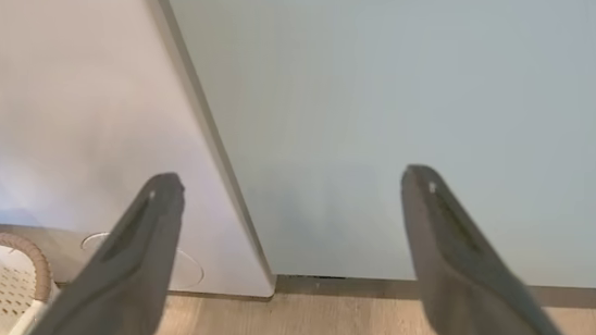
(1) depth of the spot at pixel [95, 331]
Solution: 73 millimetres
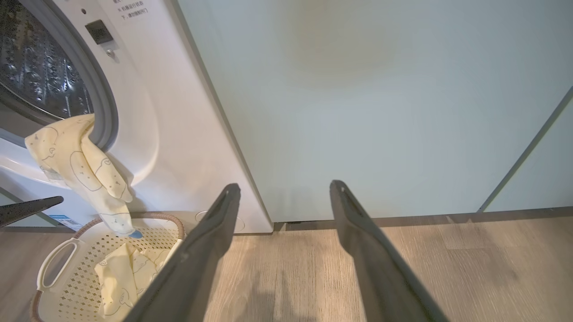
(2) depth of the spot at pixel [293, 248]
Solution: 522 millimetres
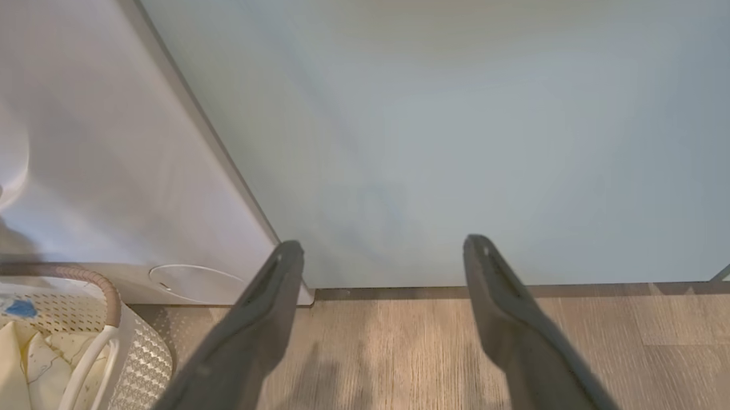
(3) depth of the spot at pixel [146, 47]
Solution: 199 millimetres
